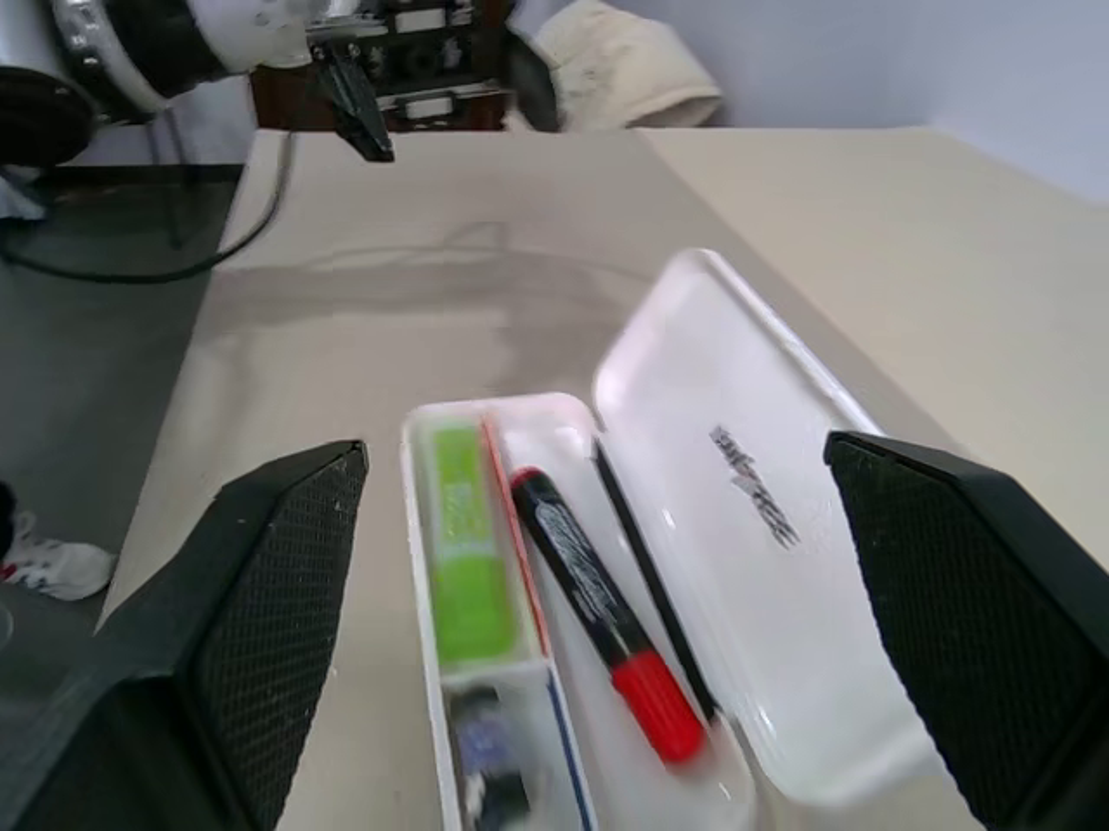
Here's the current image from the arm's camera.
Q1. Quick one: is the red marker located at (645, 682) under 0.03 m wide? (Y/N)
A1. Y.

